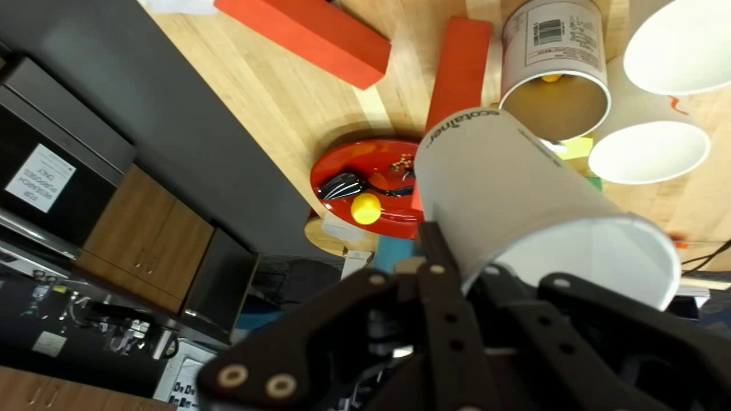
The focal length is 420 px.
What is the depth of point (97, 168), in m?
2.297
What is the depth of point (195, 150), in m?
2.392
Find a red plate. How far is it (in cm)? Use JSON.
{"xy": [342, 156], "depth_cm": 53.2}
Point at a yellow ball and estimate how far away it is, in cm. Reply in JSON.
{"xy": [366, 209], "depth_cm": 60.8}
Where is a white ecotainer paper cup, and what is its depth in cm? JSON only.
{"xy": [508, 188], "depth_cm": 13.8}
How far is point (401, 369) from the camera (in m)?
0.090
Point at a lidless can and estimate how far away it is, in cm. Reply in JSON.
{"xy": [552, 45], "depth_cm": 29.1}
